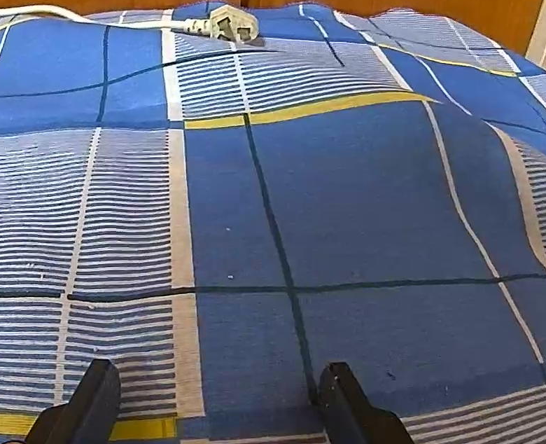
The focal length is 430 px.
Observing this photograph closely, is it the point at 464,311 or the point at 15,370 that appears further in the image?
the point at 464,311

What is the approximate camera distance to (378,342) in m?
0.138

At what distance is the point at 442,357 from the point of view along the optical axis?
0.449ft

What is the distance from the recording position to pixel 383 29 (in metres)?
0.405

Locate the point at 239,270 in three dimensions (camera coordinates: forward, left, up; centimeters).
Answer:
(15.2, 1.2, -1.7)

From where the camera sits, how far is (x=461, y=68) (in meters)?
0.359

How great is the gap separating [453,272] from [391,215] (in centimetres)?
3.8

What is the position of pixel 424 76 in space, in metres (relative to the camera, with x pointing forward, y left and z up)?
(0.321, -0.125, 0.118)

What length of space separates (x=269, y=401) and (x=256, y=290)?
0.041 meters

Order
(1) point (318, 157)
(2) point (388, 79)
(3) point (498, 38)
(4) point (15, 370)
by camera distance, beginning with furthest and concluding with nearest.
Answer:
(3) point (498, 38) > (2) point (388, 79) > (1) point (318, 157) > (4) point (15, 370)

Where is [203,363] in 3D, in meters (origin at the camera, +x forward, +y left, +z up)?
(0.123, 0.020, -0.042)

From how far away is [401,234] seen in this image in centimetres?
17.9

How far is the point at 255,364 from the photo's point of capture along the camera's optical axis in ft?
0.412

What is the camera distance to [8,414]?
9.8 centimetres

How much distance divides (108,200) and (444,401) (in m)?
0.149

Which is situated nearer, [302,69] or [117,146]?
[117,146]

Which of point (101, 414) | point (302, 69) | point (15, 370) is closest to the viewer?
point (101, 414)

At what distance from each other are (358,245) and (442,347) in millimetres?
53

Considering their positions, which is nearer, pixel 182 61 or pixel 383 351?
pixel 383 351

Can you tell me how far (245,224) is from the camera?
17.0 cm

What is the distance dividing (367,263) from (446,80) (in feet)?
0.782

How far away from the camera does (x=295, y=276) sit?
6.07 inches

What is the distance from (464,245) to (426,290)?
39 mm
